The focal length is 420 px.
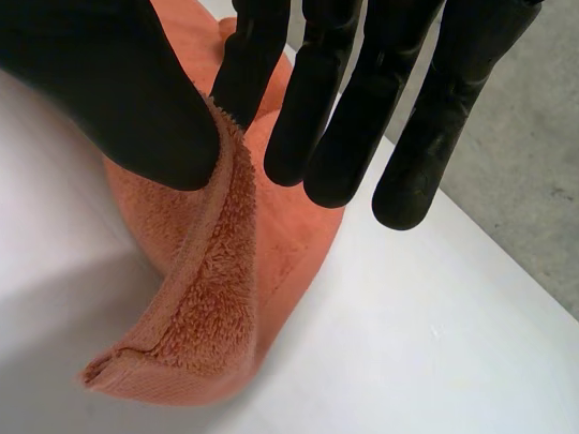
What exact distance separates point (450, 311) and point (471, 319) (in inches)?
1.13

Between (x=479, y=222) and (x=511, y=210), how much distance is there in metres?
0.046

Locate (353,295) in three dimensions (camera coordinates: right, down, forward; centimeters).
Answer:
(4.5, 5.6, 30.4)

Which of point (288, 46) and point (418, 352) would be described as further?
point (288, 46)

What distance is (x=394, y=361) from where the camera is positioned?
276 mm

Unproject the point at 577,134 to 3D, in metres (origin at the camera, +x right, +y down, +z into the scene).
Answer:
(0.373, -0.107, 0.561)

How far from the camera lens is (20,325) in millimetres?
150

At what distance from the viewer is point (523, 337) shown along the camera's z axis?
441mm

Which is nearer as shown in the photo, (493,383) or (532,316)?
(493,383)

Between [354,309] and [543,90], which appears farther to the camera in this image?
[543,90]

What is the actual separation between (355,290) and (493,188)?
40.9 centimetres

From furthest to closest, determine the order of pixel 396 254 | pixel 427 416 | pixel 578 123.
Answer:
1. pixel 578 123
2. pixel 396 254
3. pixel 427 416

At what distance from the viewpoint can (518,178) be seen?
60.4 centimetres

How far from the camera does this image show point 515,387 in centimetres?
35.0

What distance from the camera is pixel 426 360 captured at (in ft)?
0.978

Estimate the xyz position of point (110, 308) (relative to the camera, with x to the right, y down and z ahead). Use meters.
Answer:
(-0.076, 0.039, 0.175)

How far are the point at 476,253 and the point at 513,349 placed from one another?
16.5 cm

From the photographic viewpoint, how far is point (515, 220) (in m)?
0.620

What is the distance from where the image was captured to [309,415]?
0.681 ft

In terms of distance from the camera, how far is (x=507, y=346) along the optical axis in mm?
398

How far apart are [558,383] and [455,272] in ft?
0.444

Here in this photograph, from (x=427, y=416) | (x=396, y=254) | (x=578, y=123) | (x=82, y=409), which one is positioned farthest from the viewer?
(x=578, y=123)

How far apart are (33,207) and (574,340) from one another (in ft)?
2.003
